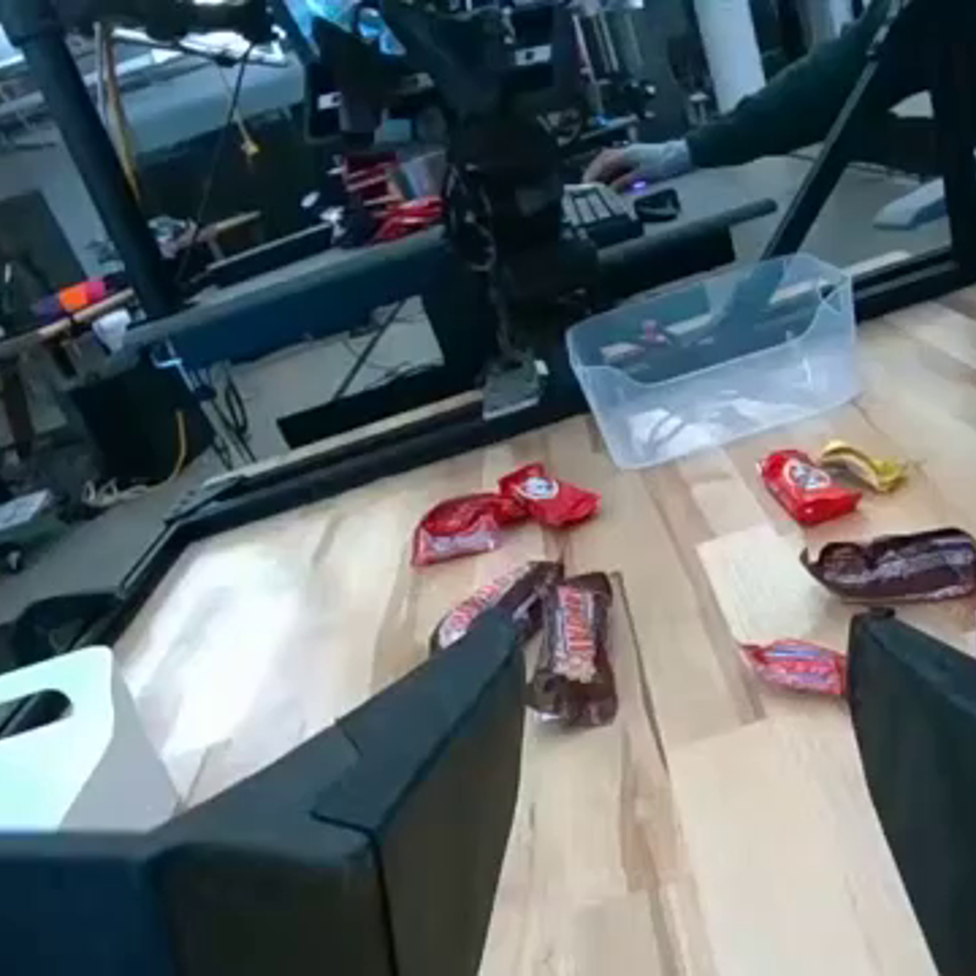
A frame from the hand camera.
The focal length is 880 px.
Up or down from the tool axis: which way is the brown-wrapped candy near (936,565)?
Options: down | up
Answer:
down
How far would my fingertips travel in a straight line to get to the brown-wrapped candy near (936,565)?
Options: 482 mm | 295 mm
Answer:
295 mm
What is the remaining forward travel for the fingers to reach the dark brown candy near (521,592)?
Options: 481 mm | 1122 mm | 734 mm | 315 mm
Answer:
315 mm
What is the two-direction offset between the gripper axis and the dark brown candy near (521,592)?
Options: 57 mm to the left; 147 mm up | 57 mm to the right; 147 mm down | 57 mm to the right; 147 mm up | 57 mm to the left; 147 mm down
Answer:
57 mm to the left; 147 mm down
